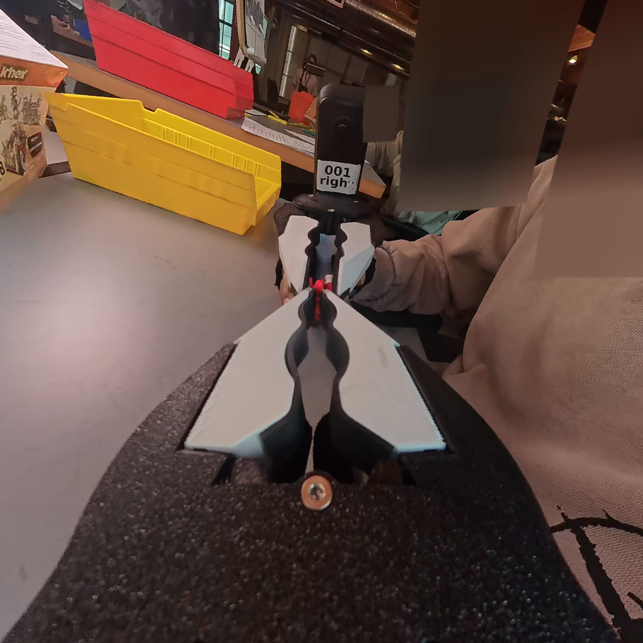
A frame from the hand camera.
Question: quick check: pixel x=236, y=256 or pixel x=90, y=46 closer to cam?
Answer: pixel x=236, y=256

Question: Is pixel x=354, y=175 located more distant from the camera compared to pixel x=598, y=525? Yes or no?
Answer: yes

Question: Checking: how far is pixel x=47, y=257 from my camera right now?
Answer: 276 mm

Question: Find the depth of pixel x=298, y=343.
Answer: 102 mm

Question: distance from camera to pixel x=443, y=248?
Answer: 397 mm

